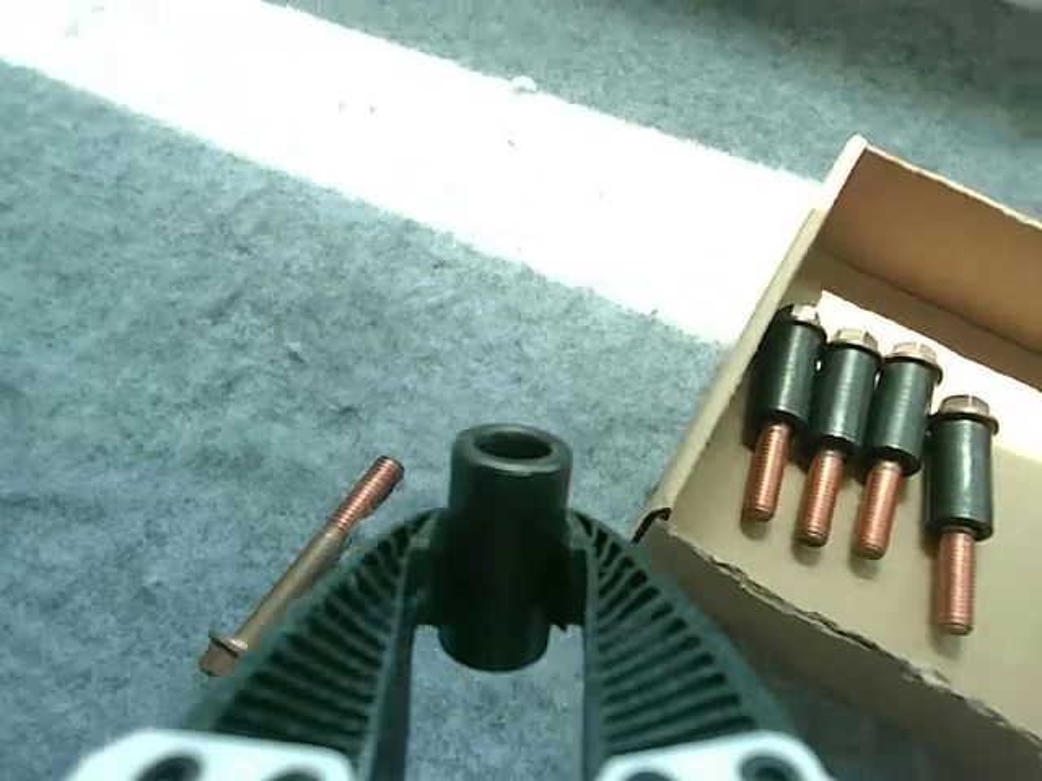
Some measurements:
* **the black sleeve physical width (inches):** 0.7
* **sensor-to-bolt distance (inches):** 8.0
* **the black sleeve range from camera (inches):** 4.3
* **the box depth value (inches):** 9.9
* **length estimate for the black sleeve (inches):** 1.5
